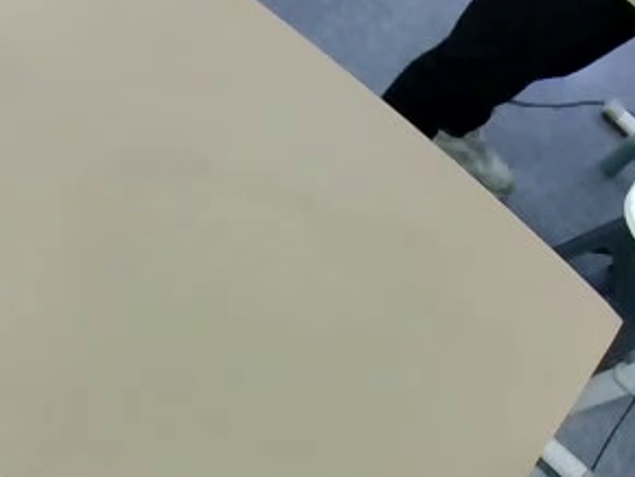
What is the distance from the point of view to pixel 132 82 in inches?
33.79

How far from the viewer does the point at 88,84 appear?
0.843m

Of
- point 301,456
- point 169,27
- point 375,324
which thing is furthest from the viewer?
point 169,27

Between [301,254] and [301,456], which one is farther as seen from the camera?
[301,254]

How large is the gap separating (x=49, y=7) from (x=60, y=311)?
1.231 feet

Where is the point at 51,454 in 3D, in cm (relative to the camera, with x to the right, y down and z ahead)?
(-24.5, 19.6, 68.5)

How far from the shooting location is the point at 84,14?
34.57 inches

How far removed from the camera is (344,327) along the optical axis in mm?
810

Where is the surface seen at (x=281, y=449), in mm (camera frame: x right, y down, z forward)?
(-33, 202, 744)

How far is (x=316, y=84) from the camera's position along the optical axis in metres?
0.918

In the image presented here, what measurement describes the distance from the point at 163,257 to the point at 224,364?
0.125m

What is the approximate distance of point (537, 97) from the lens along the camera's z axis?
2220 mm

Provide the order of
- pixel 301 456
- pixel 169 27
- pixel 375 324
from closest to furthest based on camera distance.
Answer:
1. pixel 301 456
2. pixel 375 324
3. pixel 169 27

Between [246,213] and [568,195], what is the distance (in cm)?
149.5

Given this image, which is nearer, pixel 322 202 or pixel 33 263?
pixel 33 263

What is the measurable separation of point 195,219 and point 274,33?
266 millimetres

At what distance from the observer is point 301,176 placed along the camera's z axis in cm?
86.5

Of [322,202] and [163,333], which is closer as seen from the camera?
[163,333]

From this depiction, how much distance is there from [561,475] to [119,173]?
140.2 cm

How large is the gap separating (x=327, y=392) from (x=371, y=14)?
1.583 meters

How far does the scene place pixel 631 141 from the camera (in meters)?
2.155

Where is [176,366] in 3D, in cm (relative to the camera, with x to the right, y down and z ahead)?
(-13.5, 12.2, 74.9)

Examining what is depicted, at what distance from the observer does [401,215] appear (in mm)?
879
